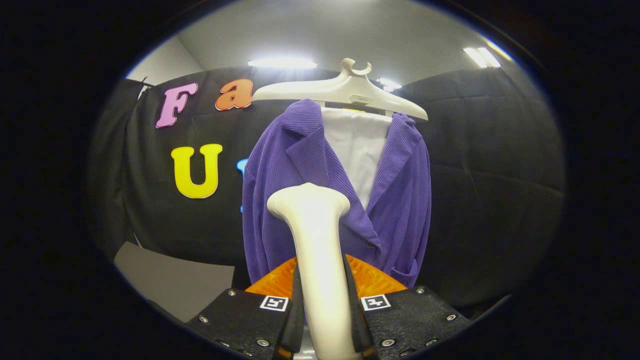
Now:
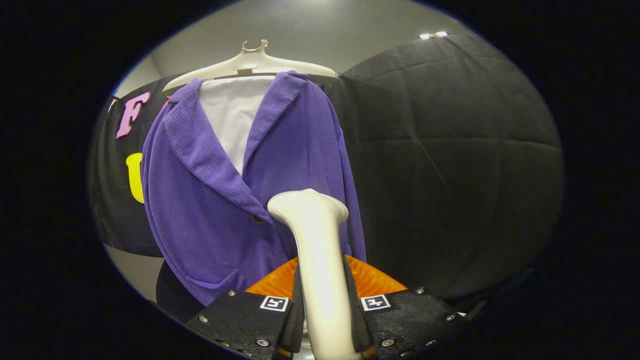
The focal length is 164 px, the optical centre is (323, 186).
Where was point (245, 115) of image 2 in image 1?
[369, 159]
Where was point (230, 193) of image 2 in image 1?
[365, 231]
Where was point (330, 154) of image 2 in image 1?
[424, 198]
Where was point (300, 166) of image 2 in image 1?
[407, 208]
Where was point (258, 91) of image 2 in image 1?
[378, 134]
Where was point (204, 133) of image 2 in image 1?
[339, 175]
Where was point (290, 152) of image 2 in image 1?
[403, 197]
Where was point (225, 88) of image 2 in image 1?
[348, 123]
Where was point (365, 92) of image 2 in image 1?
hidden
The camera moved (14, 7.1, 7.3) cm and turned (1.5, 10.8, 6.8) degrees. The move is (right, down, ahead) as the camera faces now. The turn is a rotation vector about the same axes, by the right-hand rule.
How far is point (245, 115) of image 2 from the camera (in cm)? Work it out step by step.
Same point in image 1: (369, 159)
Lens distortion: too large to triangulate
Depth by eye ≈ 20.8 cm
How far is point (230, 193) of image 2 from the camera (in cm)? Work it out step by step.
Same point in image 1: (365, 231)
Lens distortion: too large to triangulate
Depth by eye ≈ 17.4 cm
